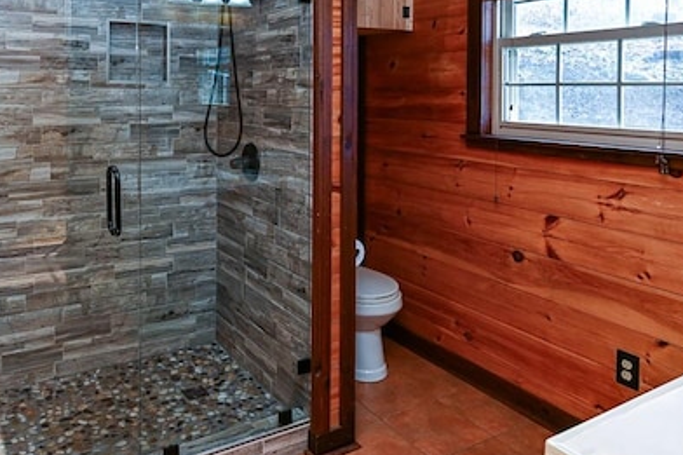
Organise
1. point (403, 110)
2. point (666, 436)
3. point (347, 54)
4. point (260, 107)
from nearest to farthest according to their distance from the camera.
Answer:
point (666, 436) → point (347, 54) → point (260, 107) → point (403, 110)

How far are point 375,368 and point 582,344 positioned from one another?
1003 millimetres

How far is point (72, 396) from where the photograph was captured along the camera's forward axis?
300 cm

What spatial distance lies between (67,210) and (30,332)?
23.3 inches

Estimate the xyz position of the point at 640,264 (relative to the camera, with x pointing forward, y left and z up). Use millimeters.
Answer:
(2408, -1052, -128)

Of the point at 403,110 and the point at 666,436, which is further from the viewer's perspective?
the point at 403,110

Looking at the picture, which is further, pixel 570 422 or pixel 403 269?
pixel 403 269

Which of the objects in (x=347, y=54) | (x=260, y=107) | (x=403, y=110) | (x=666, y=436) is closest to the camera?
(x=666, y=436)

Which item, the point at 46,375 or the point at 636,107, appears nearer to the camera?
the point at 636,107

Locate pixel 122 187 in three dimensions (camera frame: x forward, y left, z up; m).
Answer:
(3.23, 1.07, 0.20)

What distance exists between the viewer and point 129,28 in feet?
10.1

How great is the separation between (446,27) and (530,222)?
40.4 inches

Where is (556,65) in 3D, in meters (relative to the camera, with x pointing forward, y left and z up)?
(2.79, -0.89, 0.67)

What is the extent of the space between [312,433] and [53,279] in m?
1.47

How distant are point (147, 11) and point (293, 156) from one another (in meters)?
1.08

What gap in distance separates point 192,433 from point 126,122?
60.3 inches

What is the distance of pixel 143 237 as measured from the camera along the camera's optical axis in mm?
3364

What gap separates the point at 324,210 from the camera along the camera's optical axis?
2.49m

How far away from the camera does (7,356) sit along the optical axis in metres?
3.04

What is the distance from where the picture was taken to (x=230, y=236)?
10.9 ft

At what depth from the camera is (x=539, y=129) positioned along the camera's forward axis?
286 cm

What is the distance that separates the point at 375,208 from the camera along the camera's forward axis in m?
3.79

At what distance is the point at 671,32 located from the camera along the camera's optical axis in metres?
2.30
